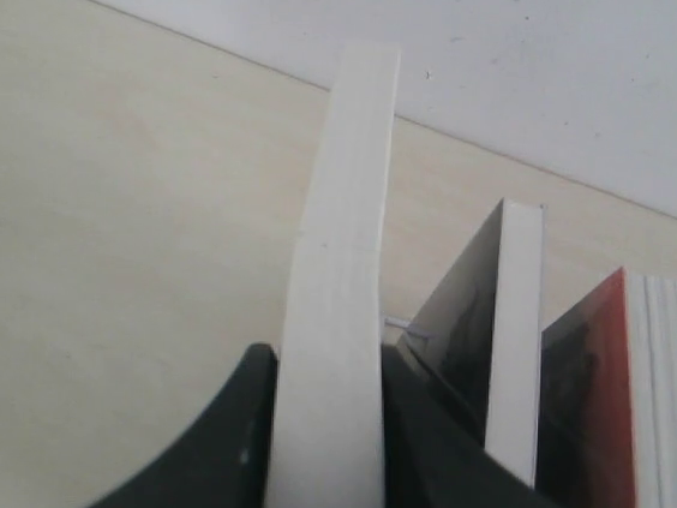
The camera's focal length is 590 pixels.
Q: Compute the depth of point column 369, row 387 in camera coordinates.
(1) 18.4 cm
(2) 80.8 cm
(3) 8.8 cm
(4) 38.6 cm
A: 3
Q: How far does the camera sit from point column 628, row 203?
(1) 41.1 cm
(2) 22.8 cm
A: 1
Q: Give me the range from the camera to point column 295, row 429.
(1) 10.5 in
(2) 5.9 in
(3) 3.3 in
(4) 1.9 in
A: 3
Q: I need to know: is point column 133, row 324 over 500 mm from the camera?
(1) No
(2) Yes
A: 1
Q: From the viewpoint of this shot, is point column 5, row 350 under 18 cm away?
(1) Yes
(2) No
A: 2
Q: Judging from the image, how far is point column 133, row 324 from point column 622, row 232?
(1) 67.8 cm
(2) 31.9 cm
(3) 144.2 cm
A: 2
